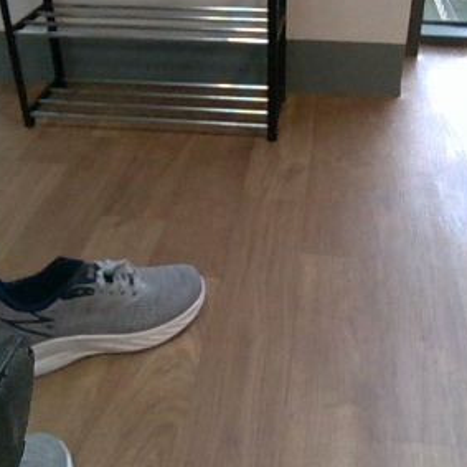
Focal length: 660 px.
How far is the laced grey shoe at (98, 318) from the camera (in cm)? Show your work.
Physical size ≈ 10.9 cm
Opposite edges: (84, 263), (107, 353)
Size in pixels = √((107 − 84)² + (353 − 263)²) = 93 px
Depth = focal length × physical size / size in pixels = 660 × 10.9 / 93 = 77.4 cm
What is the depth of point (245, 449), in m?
0.68
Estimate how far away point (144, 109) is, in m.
1.38
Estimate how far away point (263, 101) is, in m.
1.42
